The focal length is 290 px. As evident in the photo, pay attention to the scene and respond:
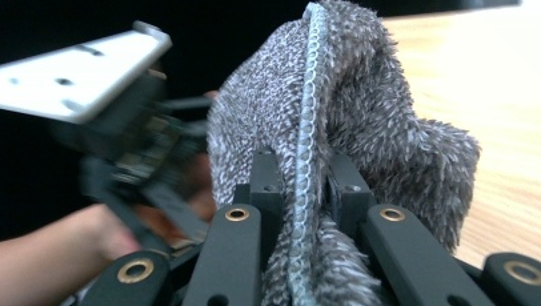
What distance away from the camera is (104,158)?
16.0 centimetres

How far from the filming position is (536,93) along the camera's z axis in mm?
291

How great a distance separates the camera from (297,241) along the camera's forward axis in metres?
0.070

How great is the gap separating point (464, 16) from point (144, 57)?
1.847ft

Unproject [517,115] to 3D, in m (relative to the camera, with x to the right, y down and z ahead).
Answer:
(0.244, -0.037, 0.280)

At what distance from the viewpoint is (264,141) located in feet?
0.319

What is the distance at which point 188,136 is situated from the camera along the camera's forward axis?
173 millimetres

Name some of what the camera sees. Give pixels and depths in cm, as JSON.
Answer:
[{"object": "grey fuzzy cloth", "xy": [339, 112], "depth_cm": 9.7}]

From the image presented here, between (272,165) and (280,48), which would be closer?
(272,165)

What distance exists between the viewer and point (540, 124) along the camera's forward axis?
26.1 centimetres

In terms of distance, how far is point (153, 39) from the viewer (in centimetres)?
14.3

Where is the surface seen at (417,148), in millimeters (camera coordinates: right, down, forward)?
(52, -2, 102)

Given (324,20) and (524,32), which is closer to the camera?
(324,20)

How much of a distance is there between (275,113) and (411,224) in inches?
2.02

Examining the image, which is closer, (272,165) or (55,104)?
(272,165)

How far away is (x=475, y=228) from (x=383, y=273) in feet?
0.674

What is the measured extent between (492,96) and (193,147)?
328 mm

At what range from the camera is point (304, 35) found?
107mm
